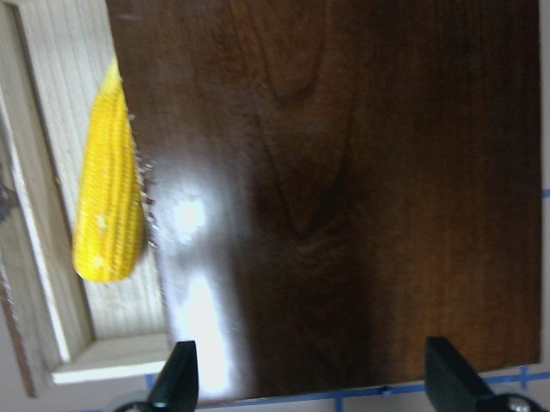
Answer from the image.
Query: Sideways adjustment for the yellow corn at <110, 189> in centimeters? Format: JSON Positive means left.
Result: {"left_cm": 14.2}
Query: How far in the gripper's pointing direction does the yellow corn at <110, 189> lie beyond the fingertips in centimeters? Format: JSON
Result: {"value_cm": 15.2}
